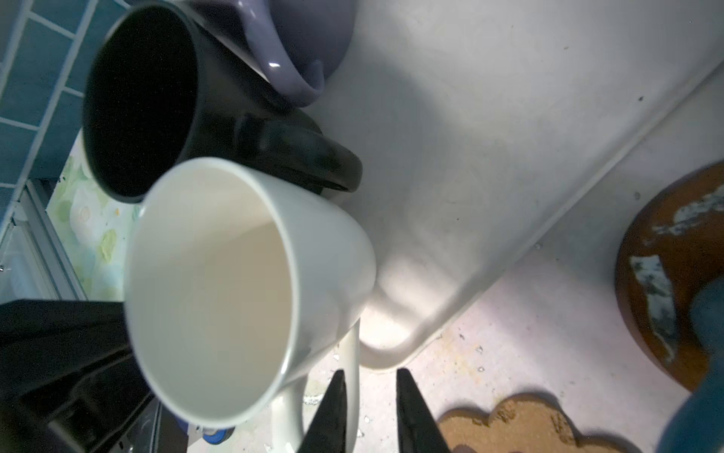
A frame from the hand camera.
| camera depth of the black cup at column 137, row 98 | 0.126 m. |
| Distance (the spot at column 505, row 262, the spot at column 143, row 243) | 0.171 m. |
| the brown disc coaster at column 666, row 275 distance from lens | 0.113 m. |
| viewer distance to the spot at column 246, row 147 | 0.106 m. |
